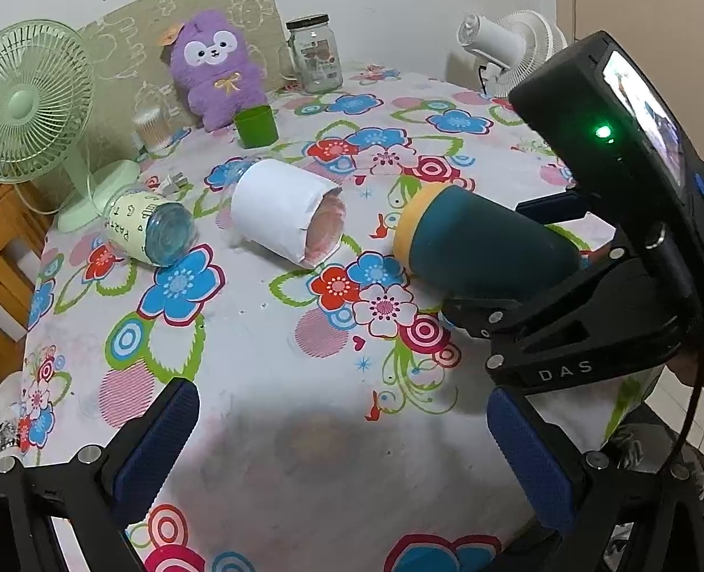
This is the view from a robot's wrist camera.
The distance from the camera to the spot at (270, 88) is 60.9 cm.
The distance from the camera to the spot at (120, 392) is 21.1 cm.
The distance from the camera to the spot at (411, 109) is 43.4 cm.
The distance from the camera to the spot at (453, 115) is 40.7 cm.
